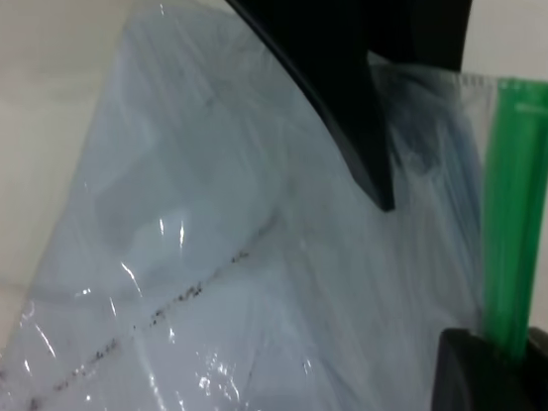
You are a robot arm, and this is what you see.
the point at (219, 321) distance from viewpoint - 26 centimetres.
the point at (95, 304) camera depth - 28 centimetres.
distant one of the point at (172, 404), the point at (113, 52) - The point at (113, 52).
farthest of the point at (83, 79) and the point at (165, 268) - The point at (83, 79).
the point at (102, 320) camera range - 27 centimetres.
